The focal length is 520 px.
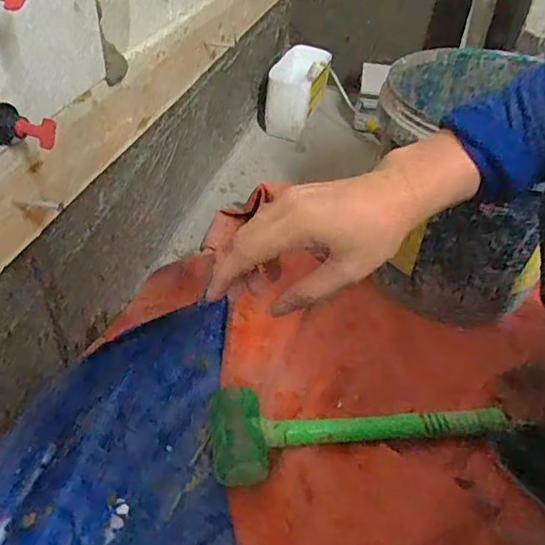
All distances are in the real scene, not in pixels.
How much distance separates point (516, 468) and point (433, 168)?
43.1 cm

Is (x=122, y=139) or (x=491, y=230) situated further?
(x=491, y=230)

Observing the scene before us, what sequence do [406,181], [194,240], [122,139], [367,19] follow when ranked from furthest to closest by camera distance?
1. [367,19]
2. [194,240]
3. [122,139]
4. [406,181]

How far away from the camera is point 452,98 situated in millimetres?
900

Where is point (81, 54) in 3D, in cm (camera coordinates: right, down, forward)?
(-18.0, -20.5, 46.0)

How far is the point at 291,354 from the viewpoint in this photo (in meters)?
0.74

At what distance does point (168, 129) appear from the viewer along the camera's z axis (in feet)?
2.53

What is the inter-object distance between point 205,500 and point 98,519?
4.53 inches

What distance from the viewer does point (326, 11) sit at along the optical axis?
1.44 meters

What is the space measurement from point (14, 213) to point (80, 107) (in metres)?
0.12

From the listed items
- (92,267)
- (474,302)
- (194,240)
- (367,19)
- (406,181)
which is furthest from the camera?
(367,19)

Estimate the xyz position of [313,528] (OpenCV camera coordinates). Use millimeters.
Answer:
(40, 265, 591)

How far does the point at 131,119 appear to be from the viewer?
23.17 inches

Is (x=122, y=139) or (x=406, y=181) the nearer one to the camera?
(x=406, y=181)

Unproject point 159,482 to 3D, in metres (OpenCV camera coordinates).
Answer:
(-0.132, 0.240, 0.627)

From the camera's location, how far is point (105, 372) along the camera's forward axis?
0.66 m

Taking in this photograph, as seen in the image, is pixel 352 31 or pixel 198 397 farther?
pixel 352 31

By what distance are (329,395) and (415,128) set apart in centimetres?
36.4

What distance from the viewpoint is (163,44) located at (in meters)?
0.63

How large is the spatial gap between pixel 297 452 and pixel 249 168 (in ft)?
2.38

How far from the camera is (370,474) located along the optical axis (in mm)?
636

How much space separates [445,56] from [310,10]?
71.1 cm

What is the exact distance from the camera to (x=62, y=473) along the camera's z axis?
0.60 meters
